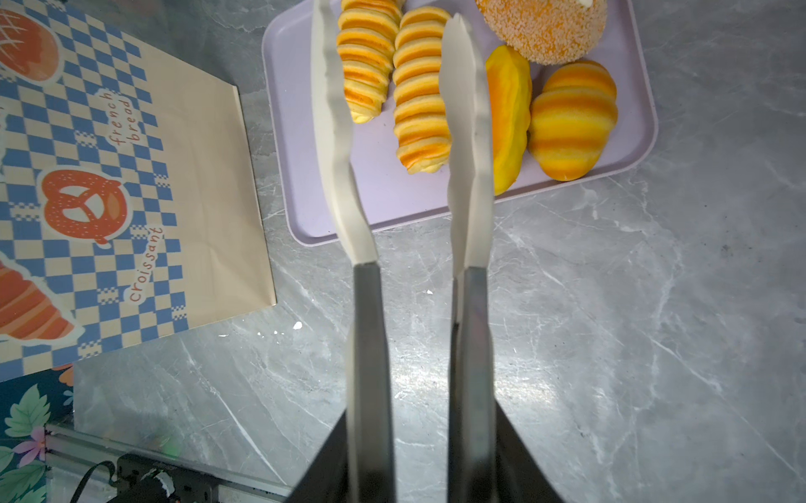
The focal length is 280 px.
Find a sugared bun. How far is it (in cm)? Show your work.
Location: (552, 30)
Edge pixels: (495, 32), (602, 32)
Span in pixels = 602 - 495 = 107 px
Physical span ~ 8.5 cm
Distance = focal length * physical span / span in pixels = 280 * 8.5 / 107 = 22.2 cm
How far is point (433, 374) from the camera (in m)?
0.30
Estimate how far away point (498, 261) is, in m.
0.28
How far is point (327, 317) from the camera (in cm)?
33.8
